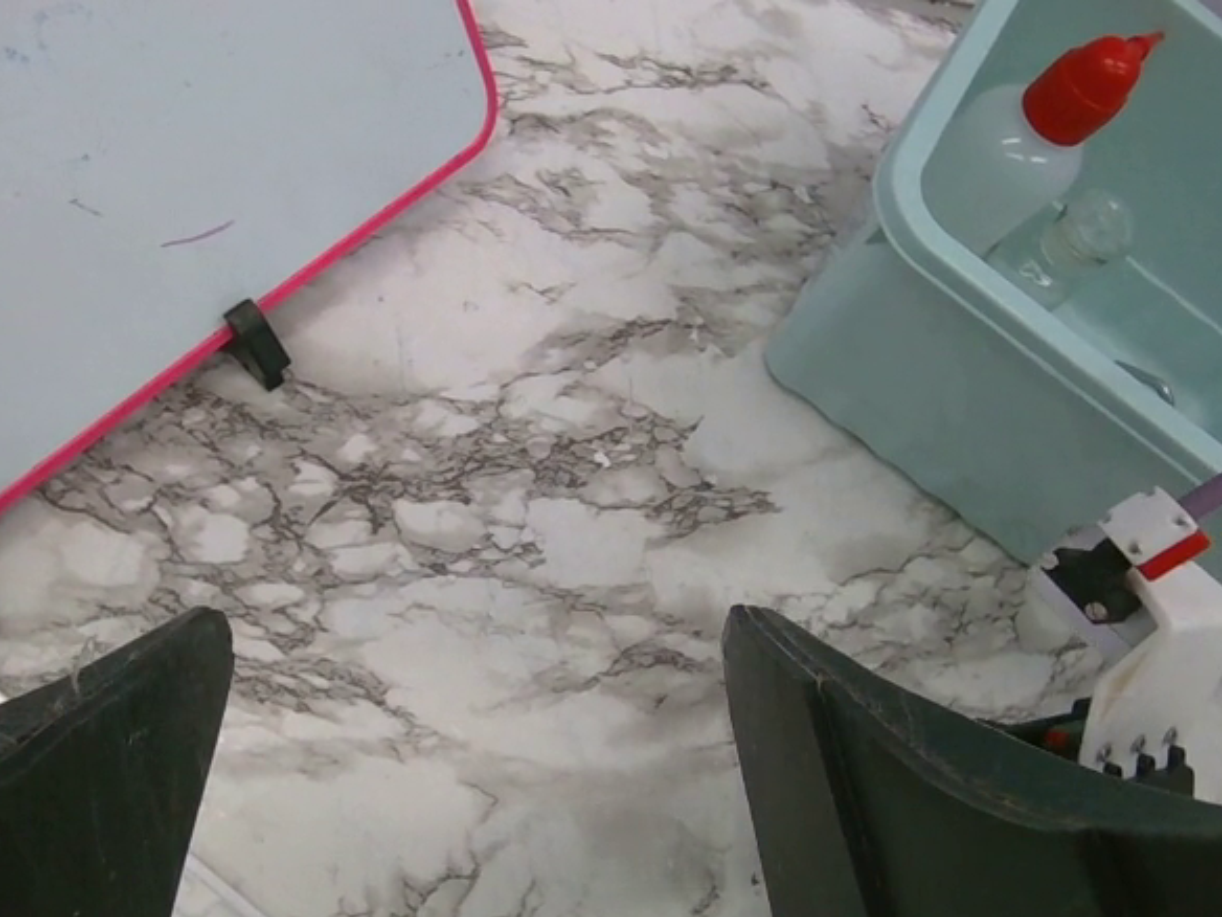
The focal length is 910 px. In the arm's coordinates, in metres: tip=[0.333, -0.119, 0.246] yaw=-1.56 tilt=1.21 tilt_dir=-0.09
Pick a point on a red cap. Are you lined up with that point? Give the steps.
Red cap: pixel (1074, 95)
Where the gripper would land if lowered straight down: (355, 742)
Offset right in the picture: about 0.266 m
Offset up in the picture: about 0.252 m
Picture right, in the arm's axes = (cos(yaw), sin(yaw)) = (cos(-1.56), sin(-1.56)) = (0.011, -1.000)
Picture up, in the arm's axes = (-sin(yaw), cos(yaw)) = (1.000, 0.011)
Move = offset right * picture right + offset up * picture up = 0.266 * (0.011, -1.000) + 0.252 * (1.000, 0.011) = (0.255, -0.263) m
New position = tip + move = (0.333, -0.119) + (0.255, -0.263) = (0.588, -0.382) m
Distance to move = sqrt(0.255^2 + (-0.263)^2) = 0.366 m
Lined up (within 0.02 m)? 0.366 >= 0.02, so no
